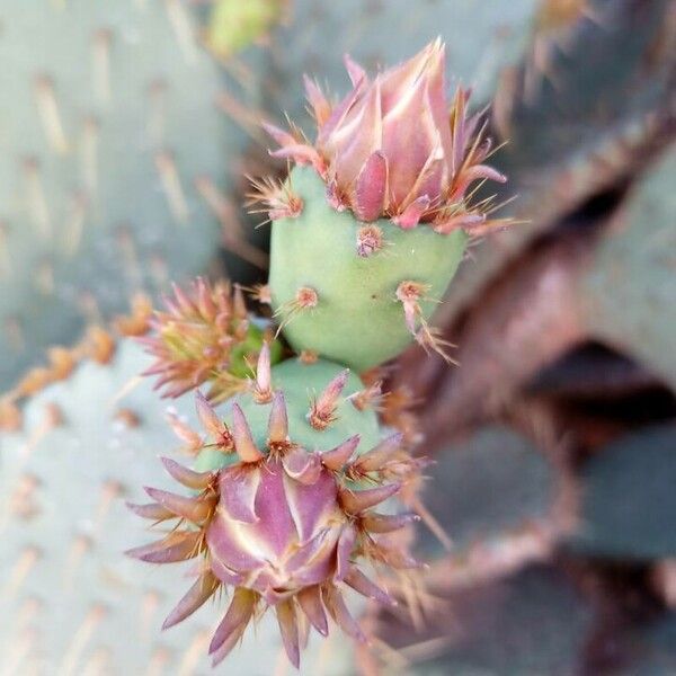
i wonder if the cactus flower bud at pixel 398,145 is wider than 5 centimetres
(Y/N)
N.
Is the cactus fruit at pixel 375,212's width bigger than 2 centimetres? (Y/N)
Y.
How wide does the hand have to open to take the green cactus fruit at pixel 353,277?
The green cactus fruit at pixel 353,277: about 2.8 centimetres.
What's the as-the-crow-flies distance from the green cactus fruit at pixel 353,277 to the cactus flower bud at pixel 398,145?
About 2.4 centimetres, straight-line.
